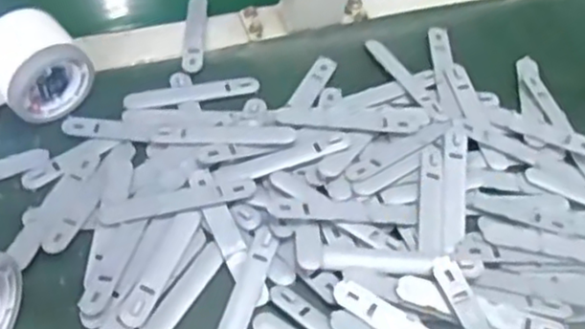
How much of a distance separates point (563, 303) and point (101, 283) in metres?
0.259

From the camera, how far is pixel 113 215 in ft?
1.362

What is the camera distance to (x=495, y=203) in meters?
0.446

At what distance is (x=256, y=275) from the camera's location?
40.0cm

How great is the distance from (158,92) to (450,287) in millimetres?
237

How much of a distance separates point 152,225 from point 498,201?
0.215 metres

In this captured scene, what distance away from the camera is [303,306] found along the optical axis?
39.0cm

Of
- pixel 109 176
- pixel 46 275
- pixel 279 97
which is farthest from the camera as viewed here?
pixel 279 97

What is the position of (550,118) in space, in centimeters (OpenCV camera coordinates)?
(17.9, -3.2, 49.9)

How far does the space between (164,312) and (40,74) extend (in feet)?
0.563

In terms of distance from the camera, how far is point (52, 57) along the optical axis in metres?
0.436

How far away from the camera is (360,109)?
48.5 cm

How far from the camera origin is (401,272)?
40.1 cm

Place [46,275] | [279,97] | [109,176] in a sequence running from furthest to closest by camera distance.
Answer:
[279,97] > [109,176] > [46,275]

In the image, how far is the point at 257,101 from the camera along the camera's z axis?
485 mm

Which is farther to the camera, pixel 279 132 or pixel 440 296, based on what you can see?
pixel 279 132

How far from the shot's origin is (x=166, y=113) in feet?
1.559

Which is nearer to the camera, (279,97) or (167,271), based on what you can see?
(167,271)

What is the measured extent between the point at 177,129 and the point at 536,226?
23.3cm

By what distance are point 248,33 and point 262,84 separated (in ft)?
0.188

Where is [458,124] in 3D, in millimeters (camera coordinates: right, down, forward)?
(111, -27, 479)

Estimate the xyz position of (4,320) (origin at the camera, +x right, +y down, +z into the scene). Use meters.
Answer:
(-0.153, 0.083, 0.364)

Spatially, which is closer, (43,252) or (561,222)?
(43,252)
